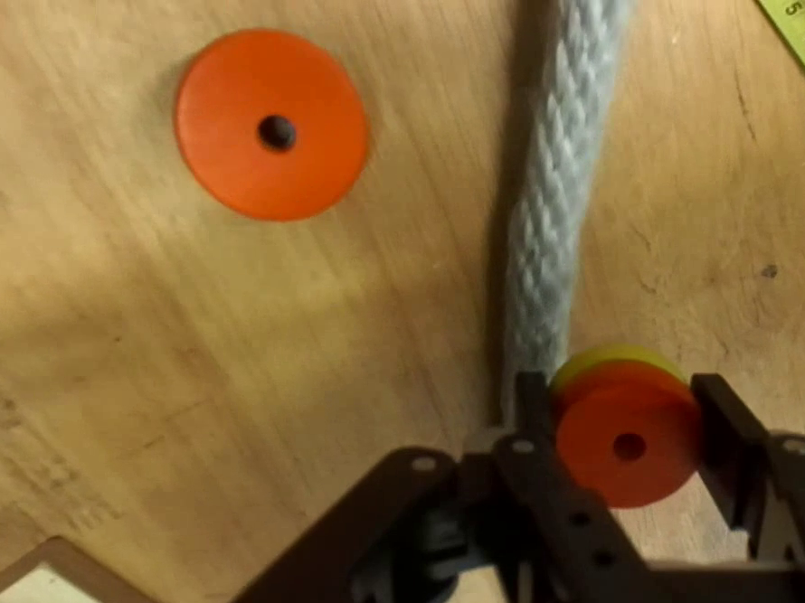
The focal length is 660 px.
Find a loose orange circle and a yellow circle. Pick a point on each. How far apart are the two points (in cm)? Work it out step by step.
Loose orange circle: at (272, 185), depth ~ 13.5 cm
Yellow circle: at (617, 353), depth ~ 15.8 cm
Gap in the image plane ~ 8.2 cm
Depth gap = 15.8 - 13.5 = 2.3 cm
Distance = sqrt(gap in the image plane**2 + depth gap**2) = sqrt(8.2**2 + 2.3**2) = 8.5 cm
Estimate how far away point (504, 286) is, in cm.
18.0
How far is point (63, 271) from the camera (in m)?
0.150
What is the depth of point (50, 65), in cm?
13.4
